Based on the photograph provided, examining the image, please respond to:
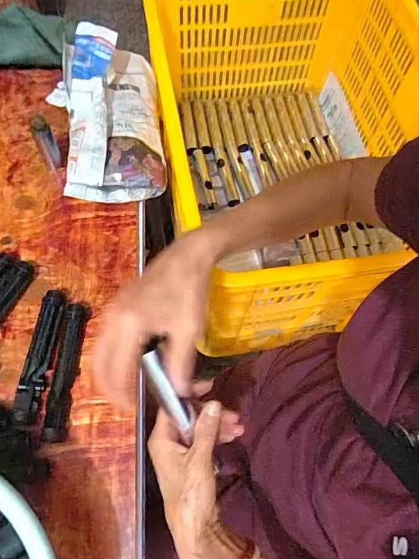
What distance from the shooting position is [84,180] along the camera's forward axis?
0.479 metres

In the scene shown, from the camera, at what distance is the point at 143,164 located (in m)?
0.518

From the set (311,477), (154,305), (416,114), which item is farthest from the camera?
(416,114)

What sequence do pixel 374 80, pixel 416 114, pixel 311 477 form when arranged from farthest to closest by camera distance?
pixel 374 80, pixel 416 114, pixel 311 477

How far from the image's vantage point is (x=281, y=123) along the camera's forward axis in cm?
101.6

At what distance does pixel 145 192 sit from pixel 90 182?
0.085 metres

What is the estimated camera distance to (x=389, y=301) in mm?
287

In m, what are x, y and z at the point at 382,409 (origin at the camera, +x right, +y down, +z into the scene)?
(0.115, 0.087, 0.263)

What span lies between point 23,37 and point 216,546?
3.858ft

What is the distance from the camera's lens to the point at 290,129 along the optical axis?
1.032 metres

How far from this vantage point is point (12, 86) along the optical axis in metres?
0.626

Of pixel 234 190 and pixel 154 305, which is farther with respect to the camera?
pixel 234 190

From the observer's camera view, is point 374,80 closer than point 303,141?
Yes

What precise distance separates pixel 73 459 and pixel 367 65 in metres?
0.830

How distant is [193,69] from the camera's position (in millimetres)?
856

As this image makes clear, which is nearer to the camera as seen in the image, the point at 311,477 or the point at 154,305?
the point at 154,305

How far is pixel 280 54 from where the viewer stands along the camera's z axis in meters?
0.859

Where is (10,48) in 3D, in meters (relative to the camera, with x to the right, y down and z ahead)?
(-0.503, -0.584, 1.028)

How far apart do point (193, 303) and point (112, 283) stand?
0.214 metres

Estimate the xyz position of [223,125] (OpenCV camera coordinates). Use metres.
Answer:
(0.035, -0.379, 0.993)

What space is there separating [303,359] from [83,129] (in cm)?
39.9

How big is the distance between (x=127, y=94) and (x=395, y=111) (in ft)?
1.515

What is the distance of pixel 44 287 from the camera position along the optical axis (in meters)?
0.482
